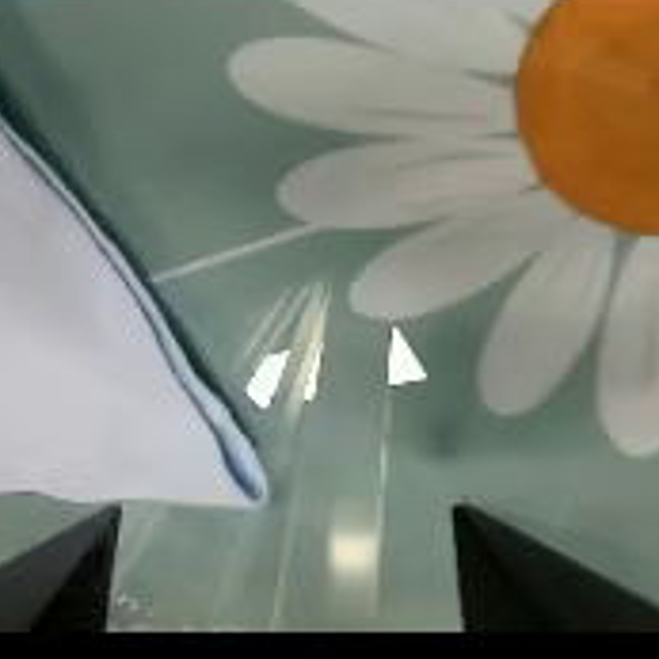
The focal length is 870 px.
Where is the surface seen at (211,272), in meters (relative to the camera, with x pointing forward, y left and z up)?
(0.170, 0.023, 0.011)

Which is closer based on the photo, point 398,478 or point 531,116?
point 531,116

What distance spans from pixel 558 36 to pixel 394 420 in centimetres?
8.6

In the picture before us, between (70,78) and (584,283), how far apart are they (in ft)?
0.31

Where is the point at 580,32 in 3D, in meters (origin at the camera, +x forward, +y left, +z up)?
(0.119, -0.033, 0.039)

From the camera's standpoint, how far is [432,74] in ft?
0.42

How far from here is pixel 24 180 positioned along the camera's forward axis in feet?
0.54

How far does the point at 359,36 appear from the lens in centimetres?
12.9

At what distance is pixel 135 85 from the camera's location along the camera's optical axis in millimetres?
149

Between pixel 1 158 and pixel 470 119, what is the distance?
3.45 inches

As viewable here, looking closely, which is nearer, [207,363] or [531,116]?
[531,116]

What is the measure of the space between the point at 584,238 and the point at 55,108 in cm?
9.4

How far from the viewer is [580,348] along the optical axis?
0.15m

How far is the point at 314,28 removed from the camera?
13.1 centimetres

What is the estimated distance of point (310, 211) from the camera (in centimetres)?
15.3

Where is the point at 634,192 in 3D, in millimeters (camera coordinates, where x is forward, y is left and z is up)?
(131, -44, 20)

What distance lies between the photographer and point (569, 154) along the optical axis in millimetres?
130

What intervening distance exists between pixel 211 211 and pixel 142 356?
0.128 ft

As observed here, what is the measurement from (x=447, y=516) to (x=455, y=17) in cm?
11.0

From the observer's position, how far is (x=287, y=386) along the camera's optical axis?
0.603ft
